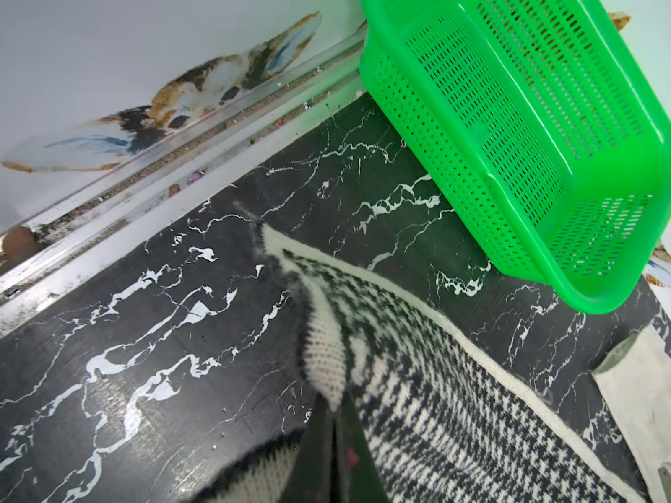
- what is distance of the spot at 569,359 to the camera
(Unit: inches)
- 14.4 in.
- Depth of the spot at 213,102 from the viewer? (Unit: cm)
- 29.1 cm.
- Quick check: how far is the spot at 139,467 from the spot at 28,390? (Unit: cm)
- 9.6 cm.
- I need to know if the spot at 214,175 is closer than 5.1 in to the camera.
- Nope.
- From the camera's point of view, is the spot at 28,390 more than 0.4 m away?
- Nope.
